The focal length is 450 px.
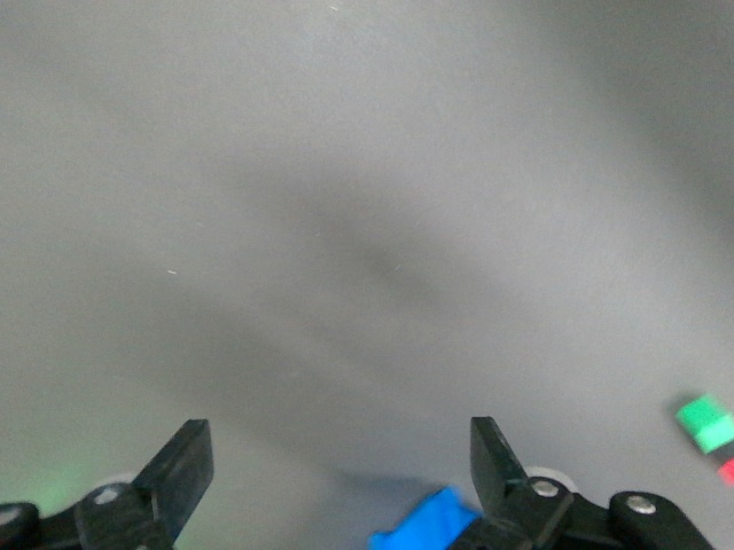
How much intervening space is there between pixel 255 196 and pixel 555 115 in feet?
0.868

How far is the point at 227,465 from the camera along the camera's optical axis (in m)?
0.526

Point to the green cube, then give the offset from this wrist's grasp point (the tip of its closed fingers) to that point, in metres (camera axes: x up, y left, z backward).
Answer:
(708, 418), offset (-0.091, -0.382, -0.321)

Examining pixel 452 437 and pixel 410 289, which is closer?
pixel 410 289

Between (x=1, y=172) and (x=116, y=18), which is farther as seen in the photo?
(x=1, y=172)

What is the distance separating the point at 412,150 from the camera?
0.377 m

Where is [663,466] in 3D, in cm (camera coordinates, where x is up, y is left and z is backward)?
(-23.5, -36.7, -55.2)

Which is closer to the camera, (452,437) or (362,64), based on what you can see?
(362,64)

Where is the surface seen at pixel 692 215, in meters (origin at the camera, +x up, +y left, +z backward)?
(0.060, -0.300, -0.411)

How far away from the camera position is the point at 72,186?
0.380 meters

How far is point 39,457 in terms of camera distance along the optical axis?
1.676 feet

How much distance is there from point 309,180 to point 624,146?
27.4 centimetres

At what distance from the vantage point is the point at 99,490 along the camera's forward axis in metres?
0.106

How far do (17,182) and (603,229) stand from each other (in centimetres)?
52.3

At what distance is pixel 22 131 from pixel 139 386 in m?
0.264

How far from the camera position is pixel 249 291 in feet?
1.409

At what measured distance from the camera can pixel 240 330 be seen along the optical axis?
0.448 m

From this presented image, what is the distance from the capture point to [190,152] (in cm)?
37.2
